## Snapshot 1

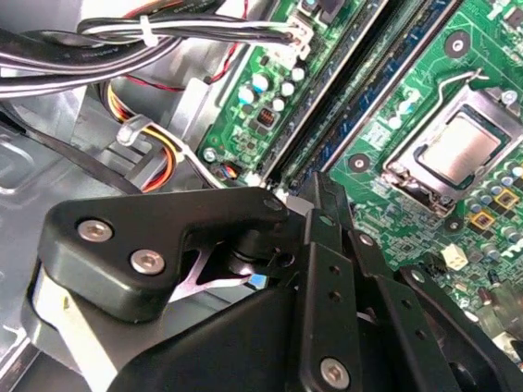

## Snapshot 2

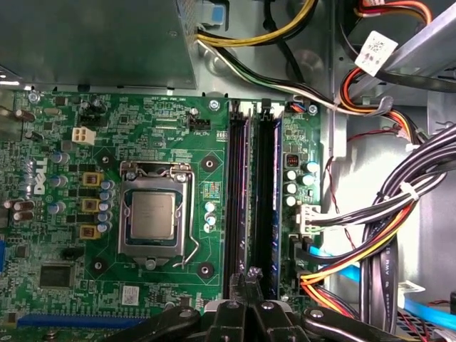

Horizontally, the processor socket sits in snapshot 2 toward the left.
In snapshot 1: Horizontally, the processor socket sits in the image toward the right.
